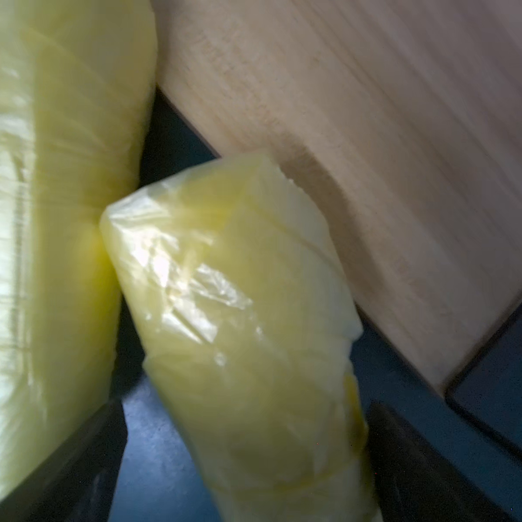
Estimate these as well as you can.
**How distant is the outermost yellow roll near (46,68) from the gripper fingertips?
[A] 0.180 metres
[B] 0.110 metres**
B

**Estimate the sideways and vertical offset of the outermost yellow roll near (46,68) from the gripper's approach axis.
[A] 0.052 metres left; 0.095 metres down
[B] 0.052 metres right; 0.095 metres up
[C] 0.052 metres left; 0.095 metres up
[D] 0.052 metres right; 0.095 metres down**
C

